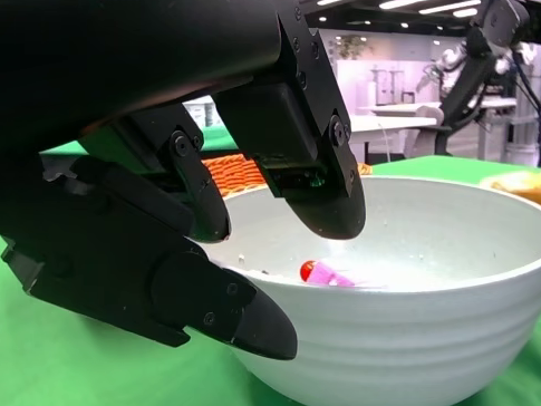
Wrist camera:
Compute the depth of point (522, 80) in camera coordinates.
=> It's about 234.1 cm away.
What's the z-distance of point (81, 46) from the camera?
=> Looks like 6.9 cm.
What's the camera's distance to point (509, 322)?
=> About 16.8 cm from the camera.
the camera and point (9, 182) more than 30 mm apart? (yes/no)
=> Yes.
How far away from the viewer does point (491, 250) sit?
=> Depth: 27.0 cm.
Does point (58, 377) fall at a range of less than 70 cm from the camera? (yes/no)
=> Yes.
